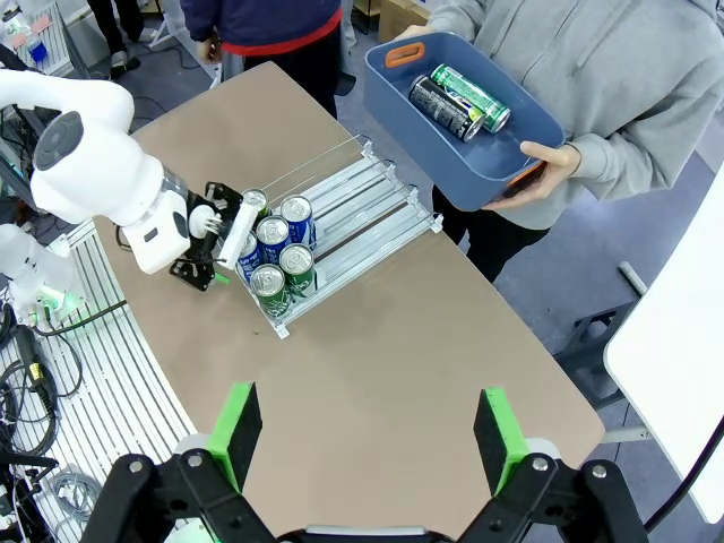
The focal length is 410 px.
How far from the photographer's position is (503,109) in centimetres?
60.3

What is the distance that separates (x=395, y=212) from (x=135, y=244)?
0.52m

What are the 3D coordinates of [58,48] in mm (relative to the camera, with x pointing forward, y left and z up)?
(1229, 1354, 1039)

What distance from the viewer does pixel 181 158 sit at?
83.9 cm

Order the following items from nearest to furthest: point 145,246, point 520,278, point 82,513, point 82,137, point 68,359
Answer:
point 82,137, point 145,246, point 82,513, point 68,359, point 520,278

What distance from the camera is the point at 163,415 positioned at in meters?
0.76

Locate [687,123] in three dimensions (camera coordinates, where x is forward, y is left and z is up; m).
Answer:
(0.440, -0.495, 0.238)

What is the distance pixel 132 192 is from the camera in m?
0.37

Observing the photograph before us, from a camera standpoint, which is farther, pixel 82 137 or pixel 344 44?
pixel 344 44

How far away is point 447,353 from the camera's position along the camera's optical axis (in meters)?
0.71

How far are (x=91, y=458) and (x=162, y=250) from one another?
2.148 feet

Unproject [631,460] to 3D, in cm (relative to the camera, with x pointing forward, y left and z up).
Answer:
(148.1, -127.4, -85.0)

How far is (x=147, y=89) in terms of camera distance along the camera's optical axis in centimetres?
204.6

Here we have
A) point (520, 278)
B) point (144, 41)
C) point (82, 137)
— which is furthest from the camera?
point (144, 41)

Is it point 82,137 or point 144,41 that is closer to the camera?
point 82,137

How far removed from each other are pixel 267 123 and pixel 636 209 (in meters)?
2.12

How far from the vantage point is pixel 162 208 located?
40.8 cm

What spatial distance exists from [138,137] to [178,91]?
58.67 inches

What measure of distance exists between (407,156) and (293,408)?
5.151 ft

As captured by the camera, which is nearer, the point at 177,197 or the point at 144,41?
the point at 177,197

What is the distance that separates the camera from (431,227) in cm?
79.2

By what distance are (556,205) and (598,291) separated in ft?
4.26

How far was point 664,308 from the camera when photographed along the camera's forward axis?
2.520 ft
